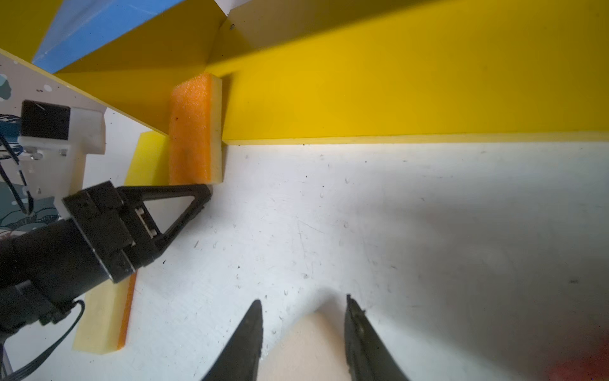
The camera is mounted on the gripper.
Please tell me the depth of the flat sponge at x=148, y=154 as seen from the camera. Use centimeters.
28.6 cm.
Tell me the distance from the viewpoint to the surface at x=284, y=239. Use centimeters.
18.8 cm.
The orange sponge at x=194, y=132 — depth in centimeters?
23.9 cm.
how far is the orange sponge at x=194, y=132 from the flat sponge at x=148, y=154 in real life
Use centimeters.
9.9 cm.
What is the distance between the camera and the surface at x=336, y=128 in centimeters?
18.0 cm.
